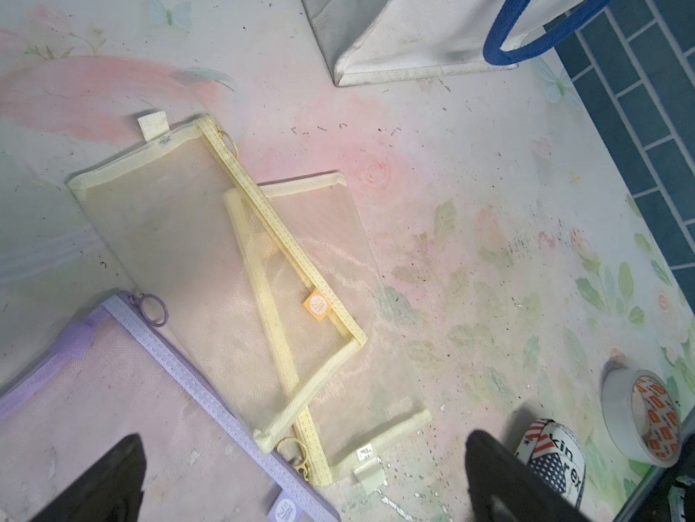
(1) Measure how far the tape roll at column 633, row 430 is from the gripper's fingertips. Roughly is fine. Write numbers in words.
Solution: Forty-four centimetres.
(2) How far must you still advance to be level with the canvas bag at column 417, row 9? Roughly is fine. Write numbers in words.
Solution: Twenty-eight centimetres.
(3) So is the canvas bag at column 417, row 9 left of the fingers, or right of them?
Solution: Right.
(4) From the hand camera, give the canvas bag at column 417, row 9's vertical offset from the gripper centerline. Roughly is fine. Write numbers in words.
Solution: Up by fourteen centimetres.
